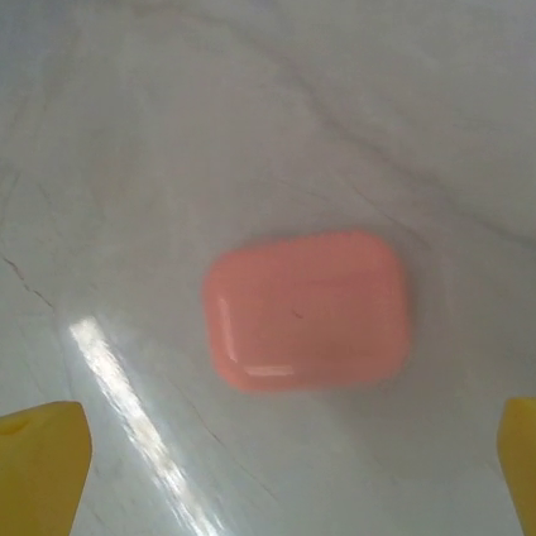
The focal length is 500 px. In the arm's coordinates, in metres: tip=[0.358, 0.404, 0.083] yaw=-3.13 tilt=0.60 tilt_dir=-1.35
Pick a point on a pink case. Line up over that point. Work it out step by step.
Pink case: at (306, 309)
Spot straight below the gripper: (316, 386)
Error right in the image ≈ -0.002 m
Error up in the image ≈ 0.021 m
Image right, in the arm's axes = (cos(yaw), sin(yaw)) = (cos(-3.13), sin(-3.13)) = (-1.000, -0.012)
Image up, in the arm's axes = (-sin(yaw), cos(yaw)) = (0.012, -1.000)
Move = error right × image right + error up × image up = -0.002 × (-1.000, -0.012) + 0.021 × (0.012, -1.000) = (0.002, -0.021) m
Target = tip + move = (0.358, 0.404) + (0.002, -0.021) = (0.360, 0.383) m
Distance to move = √(0.002² + (-0.021)²) = 0.021 m
Lined up before moving (within 0.02 m)? 0.021 ≥ 0.02, so no
